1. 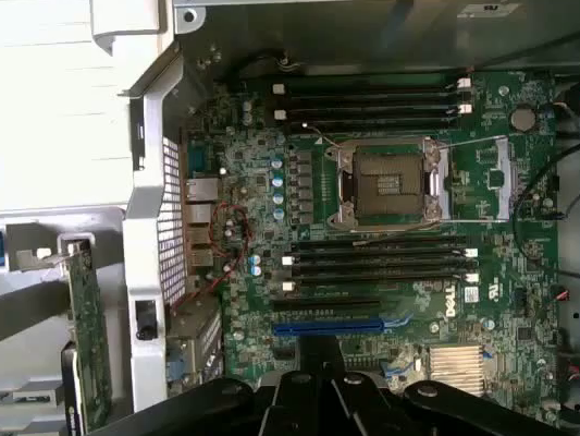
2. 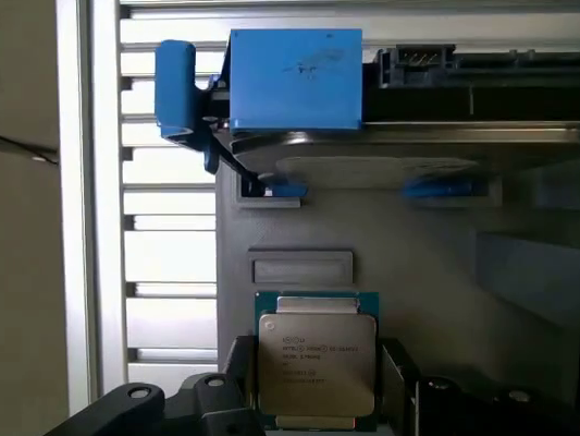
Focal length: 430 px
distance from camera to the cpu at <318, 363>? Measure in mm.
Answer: 140
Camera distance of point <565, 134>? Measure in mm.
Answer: 89
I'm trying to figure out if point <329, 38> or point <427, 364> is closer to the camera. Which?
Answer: point <329, 38>
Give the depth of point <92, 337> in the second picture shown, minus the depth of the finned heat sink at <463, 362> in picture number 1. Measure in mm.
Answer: -117
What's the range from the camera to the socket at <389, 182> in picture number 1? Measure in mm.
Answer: 358
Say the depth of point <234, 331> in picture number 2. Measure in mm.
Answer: 233
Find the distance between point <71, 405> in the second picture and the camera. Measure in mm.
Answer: 243
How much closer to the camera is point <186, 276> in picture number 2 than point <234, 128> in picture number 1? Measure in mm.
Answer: 118
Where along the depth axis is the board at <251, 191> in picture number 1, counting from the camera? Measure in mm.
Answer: 361
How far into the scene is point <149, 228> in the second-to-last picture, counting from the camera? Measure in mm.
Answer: 206
